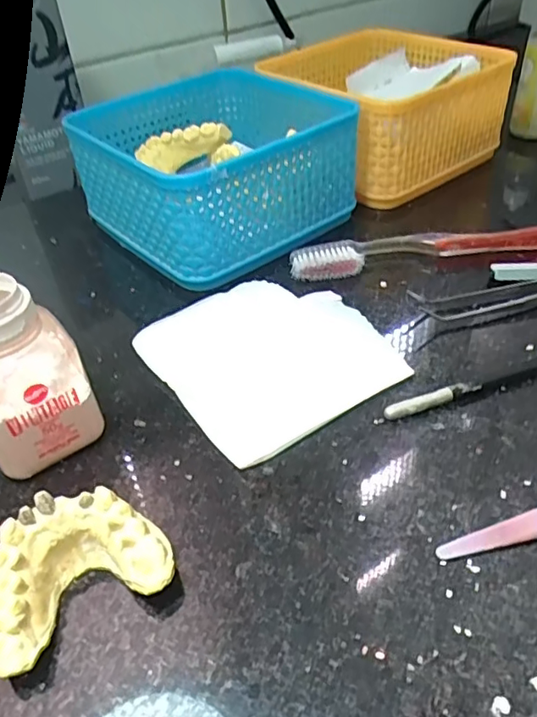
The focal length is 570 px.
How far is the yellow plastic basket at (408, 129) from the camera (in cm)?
39.5
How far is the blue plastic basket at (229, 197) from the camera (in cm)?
33.8
